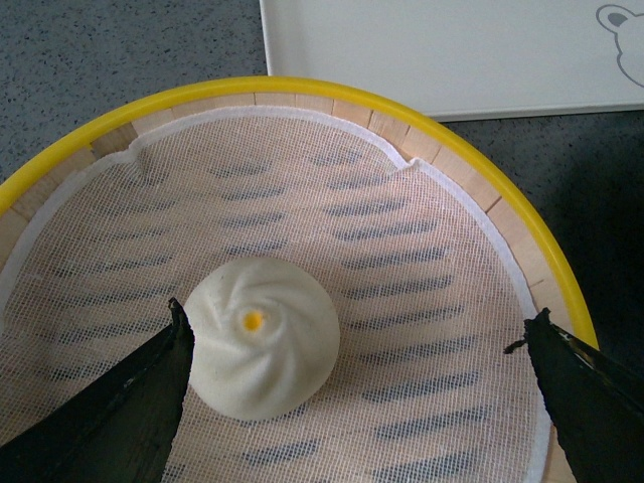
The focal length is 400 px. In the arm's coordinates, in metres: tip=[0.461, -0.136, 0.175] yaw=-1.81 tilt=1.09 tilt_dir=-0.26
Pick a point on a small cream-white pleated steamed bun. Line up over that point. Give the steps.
Small cream-white pleated steamed bun: pixel (263, 317)
Going straight down, the gripper lands at: (335, 388)
Error right in the picture ≈ -0.026 m
Error up in the picture ≈ 0.012 m
Picture right, in the arm's axes = (cos(yaw), sin(yaw)) = (cos(-1.81), sin(-1.81)) = (-0.237, -0.972)
Picture up, in the arm's axes = (-sin(yaw), cos(yaw)) = (0.972, -0.237)
Move = error right × picture right + error up × picture up = -0.026 × (-0.237, -0.972) + 0.012 × (0.972, -0.237) = (0.018, 0.022) m
New position = tip + move = (0.461, -0.136) + (0.018, 0.022) = (0.479, -0.114) m
Length of the move = √(0.018² + 0.022²) = 0.028 m
Lined up to begin with (within 0.02 m)? 0.028 ≥ 0.02, so no
